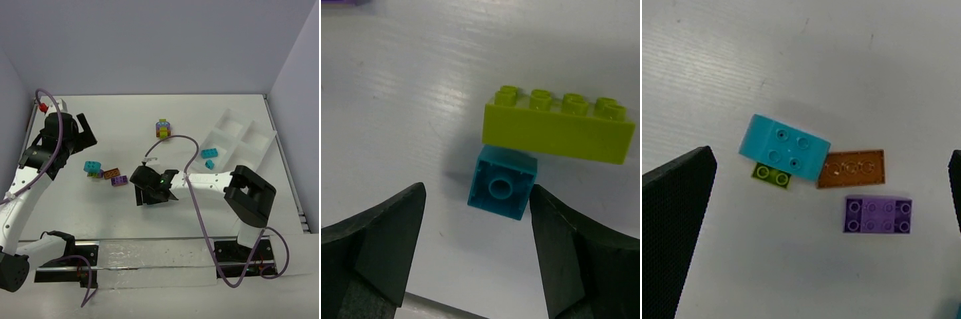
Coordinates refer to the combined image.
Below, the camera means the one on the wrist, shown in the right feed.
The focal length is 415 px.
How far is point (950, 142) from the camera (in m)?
0.409
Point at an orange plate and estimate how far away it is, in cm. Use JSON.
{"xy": [852, 169], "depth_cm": 37.9}
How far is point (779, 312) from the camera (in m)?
0.362
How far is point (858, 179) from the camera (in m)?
0.380
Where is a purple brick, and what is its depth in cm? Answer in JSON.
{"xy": [876, 214], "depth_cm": 37.0}
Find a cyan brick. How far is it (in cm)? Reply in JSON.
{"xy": [784, 145], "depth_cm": 29.7}
